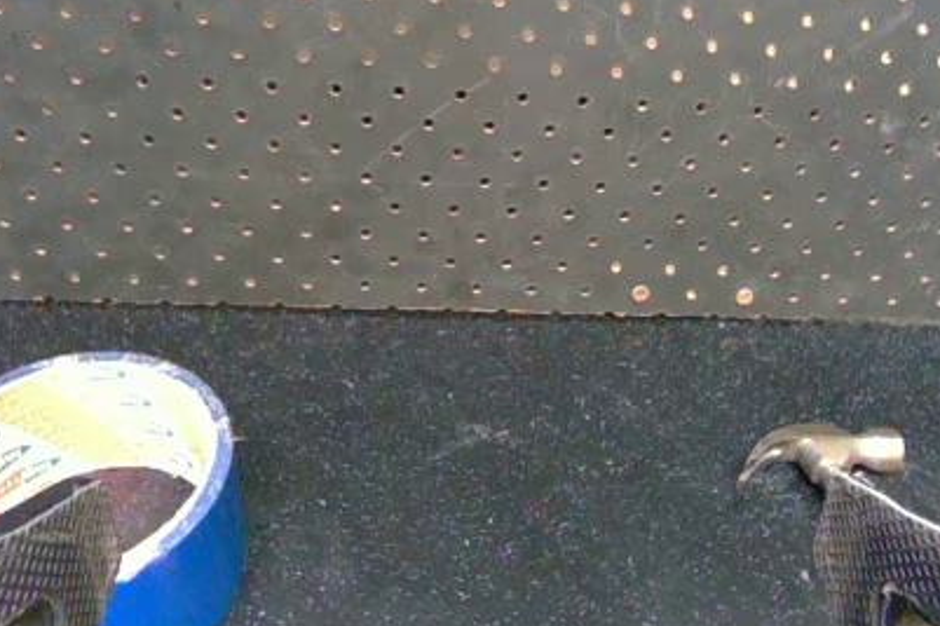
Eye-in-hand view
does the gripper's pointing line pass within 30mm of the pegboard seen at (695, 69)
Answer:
No.
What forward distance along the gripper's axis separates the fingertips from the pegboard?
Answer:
240mm.
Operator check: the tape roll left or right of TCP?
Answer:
Left.
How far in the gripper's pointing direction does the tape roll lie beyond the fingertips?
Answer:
103mm.
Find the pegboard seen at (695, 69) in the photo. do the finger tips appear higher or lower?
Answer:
Lower.
